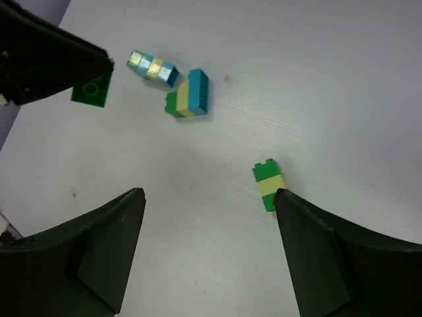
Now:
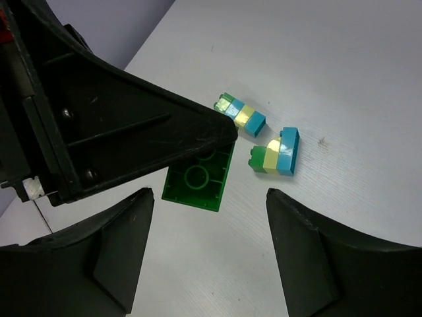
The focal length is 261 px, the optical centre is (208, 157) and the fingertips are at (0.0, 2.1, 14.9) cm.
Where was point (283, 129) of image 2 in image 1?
[190, 72]
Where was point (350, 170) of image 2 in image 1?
[252, 97]
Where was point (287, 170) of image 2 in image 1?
[198, 108]
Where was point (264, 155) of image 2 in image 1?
[176, 99]
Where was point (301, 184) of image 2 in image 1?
[215, 119]
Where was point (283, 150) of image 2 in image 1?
[192, 91]
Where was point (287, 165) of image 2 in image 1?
[196, 103]
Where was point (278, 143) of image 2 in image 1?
[187, 86]
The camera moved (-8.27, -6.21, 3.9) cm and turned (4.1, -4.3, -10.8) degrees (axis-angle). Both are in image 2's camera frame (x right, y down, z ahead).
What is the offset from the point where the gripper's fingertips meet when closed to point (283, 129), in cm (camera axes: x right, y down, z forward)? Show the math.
Same point in image 1: (190, 72)
Lens distortion: small
Corrected for the turn = (190, 72) rotated by (-4.1, 4.3, 10.8) degrees = (224, 92)
Shift in x = 224 - 283 = -59 px
Pixels from centre = 224 - 208 = 16 px
Depth = (focal length * move right - pixels from centre * move ahead) / shift = (261 * (-8.27) - 16 * 3.9) / (-59) = (-2158.47 - 62.4) / (-59) = -2220.87 / (-59) = 37.6 cm
Right of the camera = (x - centre x) * depth / focal length = (283 - 208) * 37.6 / 261 = 10.8 cm
Down from the camera = (y - centre y) * depth / focal length = (129 - 157) * 37.6 / 261 = -4.0 cm
From the fingertips = (right, down, depth) - fingertips = (10.8, -4.0, 37.6) - (0.0, 2.1, 14.9) = (10.8, -6.1, 22.7) cm
If I closed now, would that point be between the fingertips? no
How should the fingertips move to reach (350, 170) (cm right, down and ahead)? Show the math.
Same point in image 1: (252, 97)
Lens distortion: small
Corrected for the turn = (252, 97) rotated by (-4.1, 4.3, 10.8) degrees = (280, 127)
Shift in x = 280 - 350 = -70 px
Pixels from centre = 280 - 208 = 72 px
Depth = (focal length * move right - pixels from centre * move ahead) / shift = (261 * (-8.27) - 72 * 3.9) / (-70) = (-2158.47 - 280.8) / (-70) = -2439.27 / (-70) = 34.8 cm
Right of the camera ~ 19.1 cm
Down from the camera ~ 1.7 cm
From the fingertips = (right, down, depth) - fingertips = (19.1, 1.7, 34.8) - (0.0, 2.1, 14.9) = (19.1, -0.4, 19.9) cm
If I closed now, would that point be between the fingertips? no
